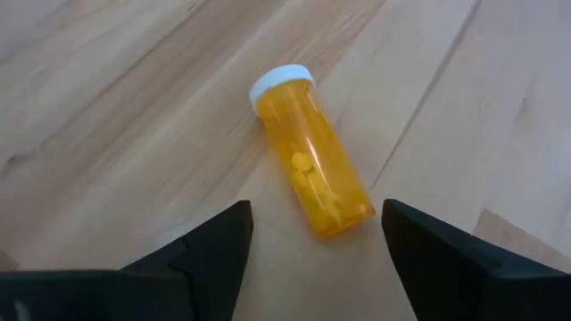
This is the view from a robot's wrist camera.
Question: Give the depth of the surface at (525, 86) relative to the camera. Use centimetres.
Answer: 12.9 centimetres

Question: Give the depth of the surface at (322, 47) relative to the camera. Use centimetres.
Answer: 12.8 centimetres

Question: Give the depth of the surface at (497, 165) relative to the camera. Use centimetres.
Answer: 11.3 centimetres

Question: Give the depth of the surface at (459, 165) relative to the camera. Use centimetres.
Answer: 11.1 centimetres

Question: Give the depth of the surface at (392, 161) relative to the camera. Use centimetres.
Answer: 11.0 centimetres

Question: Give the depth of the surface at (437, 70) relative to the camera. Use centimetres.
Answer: 12.9 centimetres

